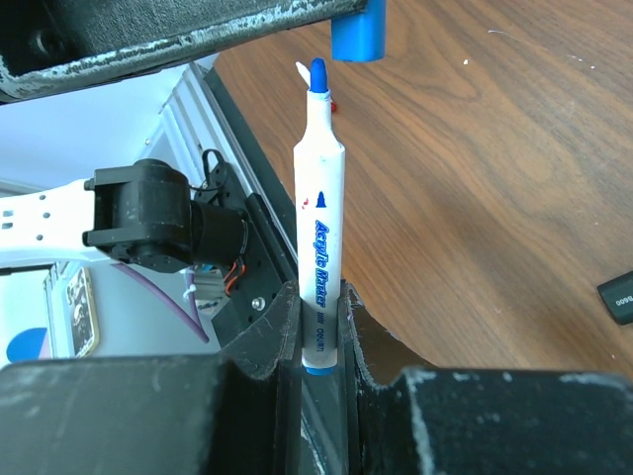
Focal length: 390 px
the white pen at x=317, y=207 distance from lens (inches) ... 4.0
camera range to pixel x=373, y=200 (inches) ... 13.2
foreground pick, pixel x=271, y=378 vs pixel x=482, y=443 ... pixel x=482, y=443
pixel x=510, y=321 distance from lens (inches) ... 10.0
